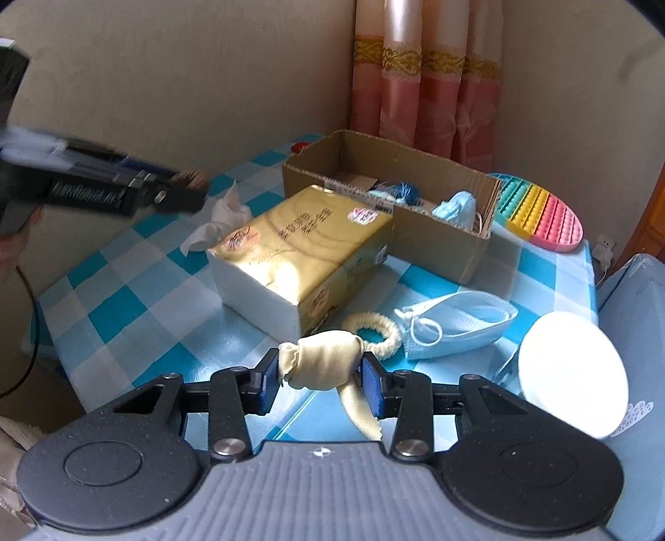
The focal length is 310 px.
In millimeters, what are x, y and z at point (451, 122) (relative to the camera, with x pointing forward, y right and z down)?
(566, 281, -358)

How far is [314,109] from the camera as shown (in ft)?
1.837

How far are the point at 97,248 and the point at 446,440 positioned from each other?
17.28 inches

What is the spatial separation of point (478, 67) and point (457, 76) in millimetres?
169

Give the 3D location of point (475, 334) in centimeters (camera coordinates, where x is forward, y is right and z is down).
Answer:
(19.8, 10.8, 3.4)

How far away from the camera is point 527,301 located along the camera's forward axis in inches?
10.79

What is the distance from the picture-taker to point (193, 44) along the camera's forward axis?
0.289 m

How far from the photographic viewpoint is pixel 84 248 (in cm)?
30.9

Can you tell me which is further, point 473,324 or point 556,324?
point 473,324

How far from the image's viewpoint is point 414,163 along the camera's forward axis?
362 mm

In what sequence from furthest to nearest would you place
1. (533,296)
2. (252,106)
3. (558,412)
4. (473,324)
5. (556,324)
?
(252,106) → (533,296) → (473,324) → (556,324) → (558,412)

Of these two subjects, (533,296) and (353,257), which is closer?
(353,257)

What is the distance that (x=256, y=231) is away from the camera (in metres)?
0.240

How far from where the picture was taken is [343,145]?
403 millimetres

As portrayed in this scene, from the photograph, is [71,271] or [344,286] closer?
[344,286]

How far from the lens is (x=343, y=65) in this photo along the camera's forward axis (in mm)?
555

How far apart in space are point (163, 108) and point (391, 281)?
357 mm

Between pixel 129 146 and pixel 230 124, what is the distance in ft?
0.562

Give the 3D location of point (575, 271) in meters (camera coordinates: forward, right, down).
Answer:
(0.310, 0.338, -0.018)

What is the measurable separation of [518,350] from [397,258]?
6.55 inches

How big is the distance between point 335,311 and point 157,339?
15.6cm

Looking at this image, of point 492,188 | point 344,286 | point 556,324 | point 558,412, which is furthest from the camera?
point 492,188

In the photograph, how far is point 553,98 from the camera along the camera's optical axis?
0.660m
